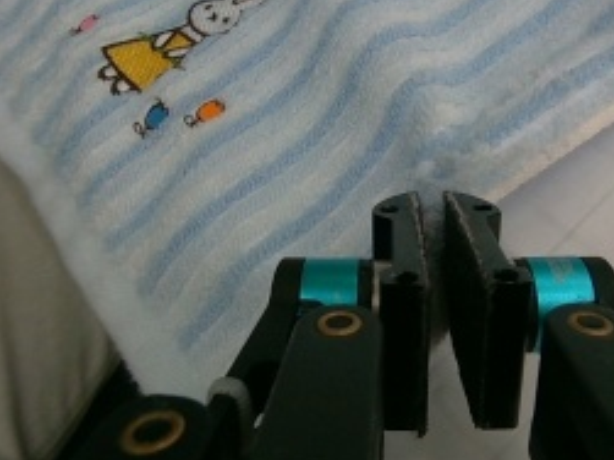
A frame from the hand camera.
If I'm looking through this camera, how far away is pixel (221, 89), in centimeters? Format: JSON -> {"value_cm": 15.7}
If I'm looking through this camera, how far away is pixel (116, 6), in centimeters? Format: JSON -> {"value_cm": 19.4}
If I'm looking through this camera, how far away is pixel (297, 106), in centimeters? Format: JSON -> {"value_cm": 14.5}
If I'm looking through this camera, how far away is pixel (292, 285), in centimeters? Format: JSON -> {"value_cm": 8.1}
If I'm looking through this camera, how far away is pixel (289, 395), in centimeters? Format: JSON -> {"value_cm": 5.7}
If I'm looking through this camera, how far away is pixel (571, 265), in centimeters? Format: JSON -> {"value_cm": 7.5}
